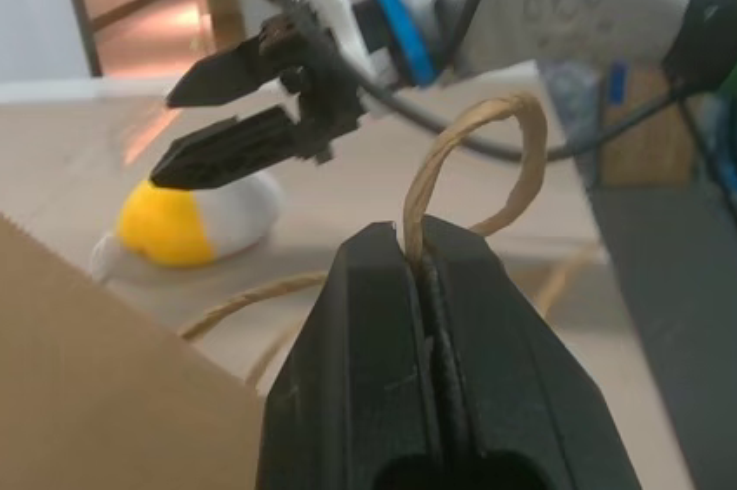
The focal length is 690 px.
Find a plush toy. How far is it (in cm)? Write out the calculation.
Position in the image: (171, 226)
Edge pixels: (115, 230), (279, 209)
Size in pixels = √((279 − 115)² + (230 − 209)²) = 165 px
Physical size ≈ 9.6 cm
Distance = focal length × physical size / size in pixels = 690 × 9.6 / 165 = 40.1 cm
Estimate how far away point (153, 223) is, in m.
0.381
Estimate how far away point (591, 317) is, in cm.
32.6
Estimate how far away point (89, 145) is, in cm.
62.6
